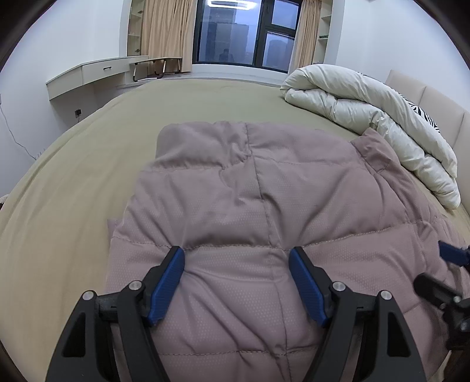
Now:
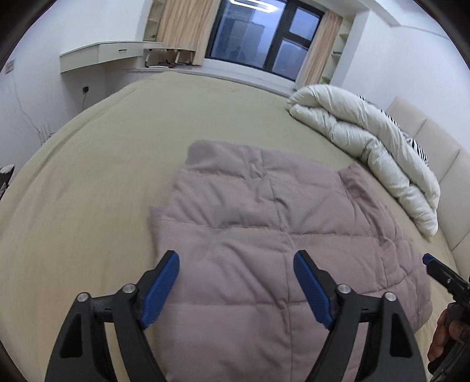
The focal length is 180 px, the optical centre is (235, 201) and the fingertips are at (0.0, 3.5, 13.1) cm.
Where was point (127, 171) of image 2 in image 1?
[97, 181]
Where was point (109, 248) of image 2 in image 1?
[69, 271]
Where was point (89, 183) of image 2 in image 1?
[60, 200]
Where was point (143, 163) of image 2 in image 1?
[114, 170]
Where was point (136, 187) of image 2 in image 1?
[102, 198]
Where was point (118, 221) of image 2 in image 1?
[80, 238]
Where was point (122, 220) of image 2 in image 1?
[84, 237]
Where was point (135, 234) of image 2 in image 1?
[95, 253]
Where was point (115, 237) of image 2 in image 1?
[75, 257]
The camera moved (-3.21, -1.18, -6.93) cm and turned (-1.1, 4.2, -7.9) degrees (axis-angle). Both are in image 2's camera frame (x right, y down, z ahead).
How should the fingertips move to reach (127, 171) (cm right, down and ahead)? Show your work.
Same point in image 1: (97, 181)
Lens distortion: too large to triangulate
Depth by eye ≈ 26.2 cm
Right of the camera ≈ -18.4 cm
Down from the camera ≈ -5.1 cm
From the fingertips = (right, down, depth) − fingertips = (-18.4, -5.1, 26.2) − (0.0, 3.5, 13.1) = (-18.4, -8.6, 13.1) cm
Between the fingers? no
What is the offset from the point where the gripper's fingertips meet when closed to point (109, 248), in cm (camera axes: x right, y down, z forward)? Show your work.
Same point in image 1: (69, 271)
Lens distortion: too large to triangulate
Depth by eye ≈ 16.8 cm
Right of the camera ≈ -14.9 cm
Down from the camera ≈ 5.6 cm
From the fingertips = (right, down, depth) − fingertips = (-14.9, 5.6, 16.8) − (0.0, 3.5, 13.1) = (-14.9, 2.1, 3.7) cm
Between the fingers? no
